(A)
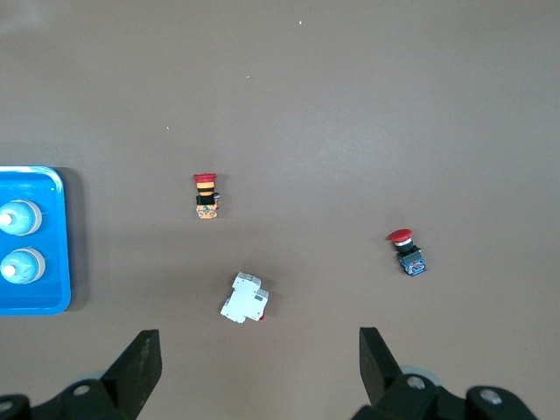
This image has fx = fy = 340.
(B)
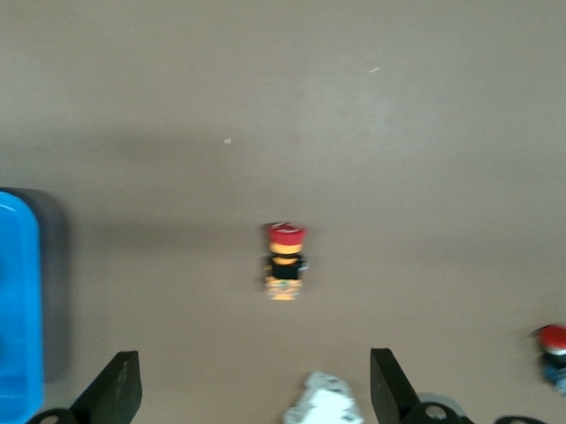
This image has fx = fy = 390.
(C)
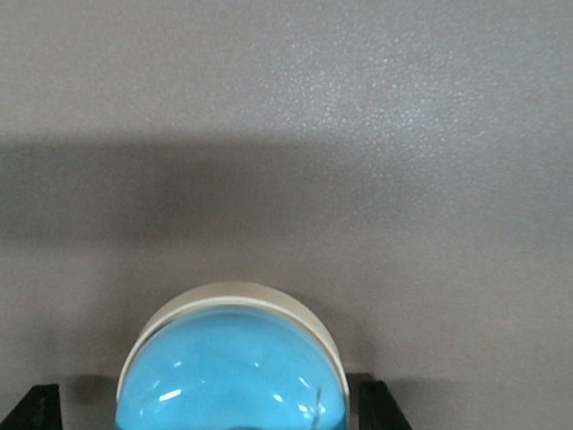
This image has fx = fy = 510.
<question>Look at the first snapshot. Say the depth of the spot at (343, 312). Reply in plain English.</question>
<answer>Seen from the camera, the spot at (343, 312) lies at a depth of 626 mm.</answer>
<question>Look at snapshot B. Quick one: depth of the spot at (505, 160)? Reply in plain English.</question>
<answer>Along the camera's viewing axis, the spot at (505, 160) is 435 mm out.</answer>
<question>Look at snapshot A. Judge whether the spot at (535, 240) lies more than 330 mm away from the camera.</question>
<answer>yes</answer>
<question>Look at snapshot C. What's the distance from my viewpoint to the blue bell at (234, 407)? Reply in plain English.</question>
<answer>The camera is separated from the blue bell at (234, 407) by 113 mm.</answer>
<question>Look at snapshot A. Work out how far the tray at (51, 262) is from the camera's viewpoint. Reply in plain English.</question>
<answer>The depth of the tray at (51, 262) is 620 mm.</answer>
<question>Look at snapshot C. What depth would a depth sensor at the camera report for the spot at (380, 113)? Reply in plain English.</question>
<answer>From the lens, the spot at (380, 113) is about 139 mm away.</answer>
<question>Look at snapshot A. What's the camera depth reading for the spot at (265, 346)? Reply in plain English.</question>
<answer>Looking through the camera, the spot at (265, 346) is about 634 mm away.</answer>
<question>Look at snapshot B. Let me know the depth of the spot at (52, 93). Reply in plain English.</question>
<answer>The distance between the lens and the spot at (52, 93) is 379 mm.</answer>
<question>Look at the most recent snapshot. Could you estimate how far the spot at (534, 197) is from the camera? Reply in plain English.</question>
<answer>The spot at (534, 197) has a depth from the camera of 145 mm.</answer>
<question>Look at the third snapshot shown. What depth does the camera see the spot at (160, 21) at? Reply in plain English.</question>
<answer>The estimated depth of the spot at (160, 21) from the camera is 132 mm.</answer>
